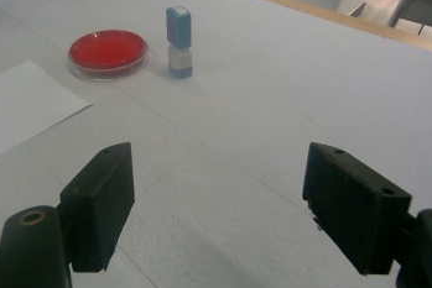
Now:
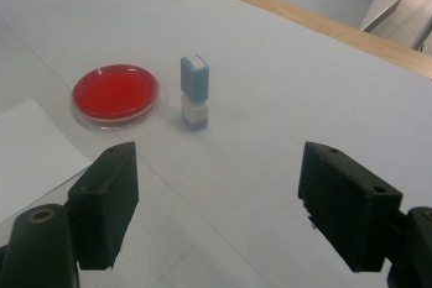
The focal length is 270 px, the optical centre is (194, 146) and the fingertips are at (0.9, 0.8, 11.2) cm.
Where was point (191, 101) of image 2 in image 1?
[176, 47]
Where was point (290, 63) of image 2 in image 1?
[263, 29]
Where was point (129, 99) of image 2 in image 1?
[120, 54]
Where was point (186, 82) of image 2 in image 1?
[172, 30]
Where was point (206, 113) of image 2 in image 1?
[190, 60]
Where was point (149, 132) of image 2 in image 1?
[140, 81]
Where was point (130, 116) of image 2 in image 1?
[122, 67]
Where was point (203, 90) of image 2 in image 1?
[187, 35]
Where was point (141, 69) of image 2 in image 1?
[131, 33]
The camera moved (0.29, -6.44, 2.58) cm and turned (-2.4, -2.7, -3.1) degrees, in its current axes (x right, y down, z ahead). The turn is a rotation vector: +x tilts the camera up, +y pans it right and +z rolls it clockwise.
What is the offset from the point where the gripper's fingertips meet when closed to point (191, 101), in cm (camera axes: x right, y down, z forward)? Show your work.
Same point in image 1: (176, 47)
Lens distortion: small
Without the rotation = (176, 47) rotated by (2.4, 2.7, 3.1) degrees = (194, 34)
Shift in y = 34 - 101 = -67 px
Pixels from centre = 34 - 146 = -112 px
Depth = (focal length * move down - pixels from centre * move ahead) / shift = (270 * (-6.44) - (-112) * 2.58) / (-67) = (-1738.8 - (-288.96)) / (-67) = -1449.84 / (-67) = 21.6 cm
Right of the camera = (x - centre x) * depth / focal length = (191 - 194) * 21.6 / 270 = -0.2 cm
Down from the camera = (y - centre y) * depth / focal length = (101 - 146) * 21.6 / 270 = -3.6 cm
Offset = (right, down, depth) - fingertips = (-0.2, -3.6, 21.6) - (0.9, 0.8, 11.2) = (-1.1, -4.4, 10.4) cm
Would the fingertips close on that exact spot? no
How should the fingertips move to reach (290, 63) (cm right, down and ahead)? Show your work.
Same point in image 1: (263, 29)
Lens distortion: small
Without the rotation = (263, 29) rotated by (2.4, 2.7, 3.1) degrees = (285, 18)
Shift in y = 18 - 63 = -45 px
Pixels from centre = 18 - 146 = -128 px
Depth = (focal length * move down - pixels from centre * move ahead) / shift = (270 * (-6.44) - (-128) * 2.58) / (-45) = (-1738.8 - (-330.24)) / (-45) = -1408.56 / (-45) = 31.3 cm
Right of the camera = (x - centre x) * depth / focal length = (290 - 194) * 31.3 / 270 = 11.1 cm
Down from the camera = (y - centre y) * depth / focal length = (63 - 146) * 31.3 / 270 = -9.6 cm
Offset = (right, down, depth) - fingertips = (11.1, -9.6, 31.3) - (0.9, 0.8, 11.2) = (10.2, -10.4, 20.1) cm
Would the fingertips close on that exact spot? no
